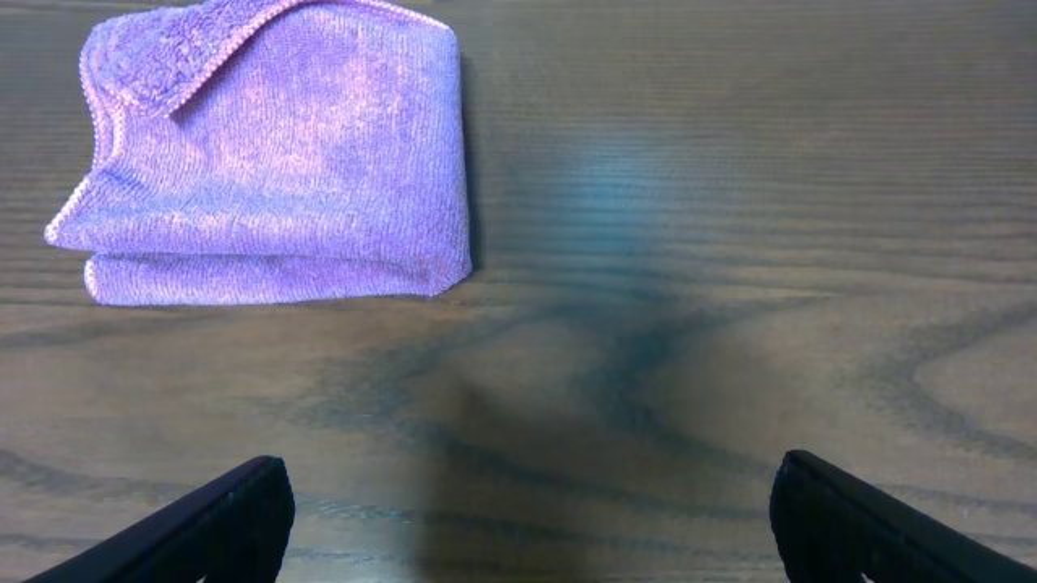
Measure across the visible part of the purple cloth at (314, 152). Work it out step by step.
Actual size: about 14.6 cm
Edge pixels: (94, 152), (462, 152)
Apparent size = 462 - 94 = 368 px
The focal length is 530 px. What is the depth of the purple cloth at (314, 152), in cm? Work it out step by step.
Depth = focal length * actual size / apparent size = 530 * 14.6 / 368 = 21.0 cm
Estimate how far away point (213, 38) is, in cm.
19.1
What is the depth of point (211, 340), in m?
0.208
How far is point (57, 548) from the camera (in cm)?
17.9
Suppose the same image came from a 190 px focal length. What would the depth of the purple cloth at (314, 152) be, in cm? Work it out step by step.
Depth = focal length * actual size / apparent size = 190 * 14.6 / 368 = 7.5 cm
